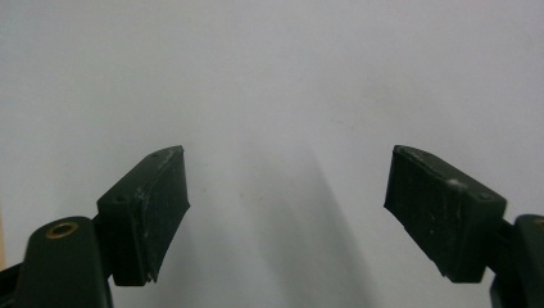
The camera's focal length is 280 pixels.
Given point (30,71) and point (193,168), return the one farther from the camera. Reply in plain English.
Of point (30,71) and point (193,168), the one with the larger depth is point (30,71).

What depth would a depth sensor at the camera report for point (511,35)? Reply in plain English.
Point (511,35) sits 17.9 centimeters from the camera.

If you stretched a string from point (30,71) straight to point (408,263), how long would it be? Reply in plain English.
distance from point (30,71) to point (408,263) is roughly 23.7 centimeters

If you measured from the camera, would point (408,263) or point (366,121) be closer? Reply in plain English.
Of point (408,263) and point (366,121), the one in front from the camera's view is point (408,263).

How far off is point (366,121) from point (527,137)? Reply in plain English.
The Euclidean distance from point (527,137) to point (366,121) measures 9.0 centimeters.

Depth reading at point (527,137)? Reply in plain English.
Point (527,137) appears at a camera distance of 15.3 centimeters.

